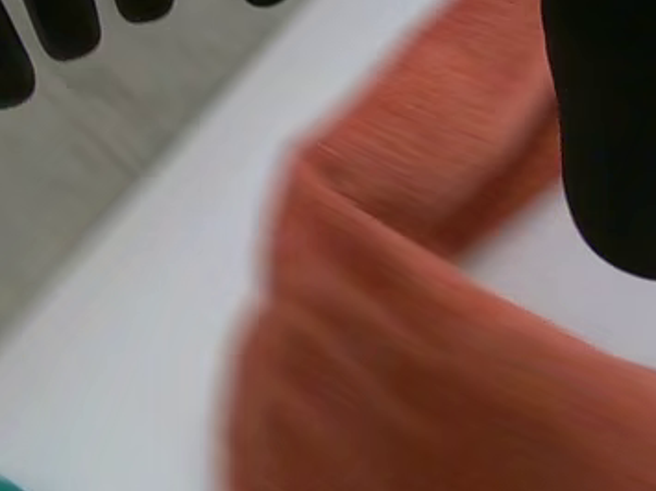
Q1. How far away does the point at 174,331 sit from the point where this was shot?
A1. From where the picture was taken, the point at 174,331 is about 450 millimetres away.

Q2. How far away does the point at 241,298 sit from the point where this was shot?
A2. From where the picture was taken, the point at 241,298 is about 427 millimetres away.

Q3. How far away does the point at 244,165 sit from the point where this was shot?
A3. From where the picture was taken, the point at 244,165 is about 572 millimetres away.

